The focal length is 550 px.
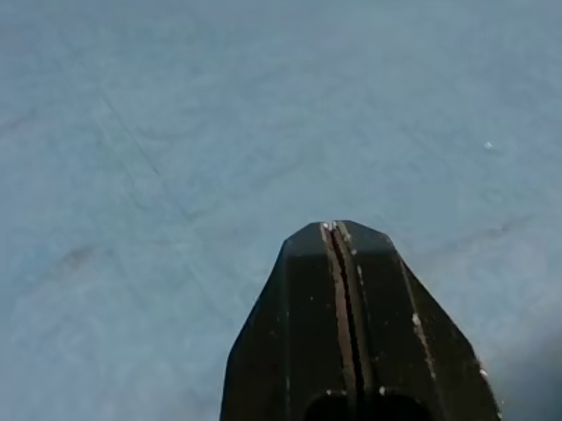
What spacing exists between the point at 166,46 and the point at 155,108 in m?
0.037

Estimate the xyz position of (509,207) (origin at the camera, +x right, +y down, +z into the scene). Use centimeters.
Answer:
(7.1, -0.1, 17.2)

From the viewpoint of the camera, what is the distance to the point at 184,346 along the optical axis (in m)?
0.136

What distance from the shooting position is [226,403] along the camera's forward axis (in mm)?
67

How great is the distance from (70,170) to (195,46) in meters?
0.077

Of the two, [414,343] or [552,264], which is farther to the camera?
[552,264]

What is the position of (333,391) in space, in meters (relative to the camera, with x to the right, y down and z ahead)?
(0.006, 0.020, 0.063)

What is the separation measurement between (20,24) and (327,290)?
0.197 meters

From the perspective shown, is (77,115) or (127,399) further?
(77,115)

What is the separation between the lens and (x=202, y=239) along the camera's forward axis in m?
0.156

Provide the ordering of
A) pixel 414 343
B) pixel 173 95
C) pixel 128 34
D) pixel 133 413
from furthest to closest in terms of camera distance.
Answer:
pixel 128 34
pixel 173 95
pixel 133 413
pixel 414 343

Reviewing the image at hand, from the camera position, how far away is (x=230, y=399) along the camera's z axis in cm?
6.7

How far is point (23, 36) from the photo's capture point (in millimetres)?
209

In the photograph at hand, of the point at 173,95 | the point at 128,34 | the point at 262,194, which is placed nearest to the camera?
the point at 262,194

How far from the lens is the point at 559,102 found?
0.682ft

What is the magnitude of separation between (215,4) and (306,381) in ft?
0.675

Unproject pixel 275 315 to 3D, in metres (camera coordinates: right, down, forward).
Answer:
(-0.001, 0.014, 0.074)

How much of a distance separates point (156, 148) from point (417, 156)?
0.282 ft

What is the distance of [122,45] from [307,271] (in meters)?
0.165

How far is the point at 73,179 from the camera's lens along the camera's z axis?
0.166 m

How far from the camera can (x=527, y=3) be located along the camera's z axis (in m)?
0.261

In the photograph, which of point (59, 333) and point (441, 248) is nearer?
point (59, 333)

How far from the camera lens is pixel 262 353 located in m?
0.070
